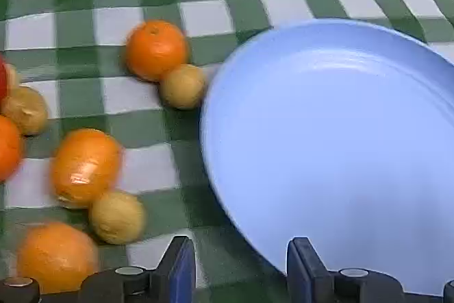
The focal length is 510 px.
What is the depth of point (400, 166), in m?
0.301
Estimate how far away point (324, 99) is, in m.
0.320
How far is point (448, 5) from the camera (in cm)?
41.8
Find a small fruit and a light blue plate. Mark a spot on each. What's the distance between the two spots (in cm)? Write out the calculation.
Small fruit: at (183, 86), depth ≈ 29.9 cm
Light blue plate: at (368, 149), depth ≈ 30.4 cm
Difference in the image plane ≈ 11.8 cm
Depth difference = 30.4 − 29.9 = 0.5 cm
Straight-line distance = √(difference in the image plane² + depth difference²) = √(11.8² + 0.5²) = 11.8 cm
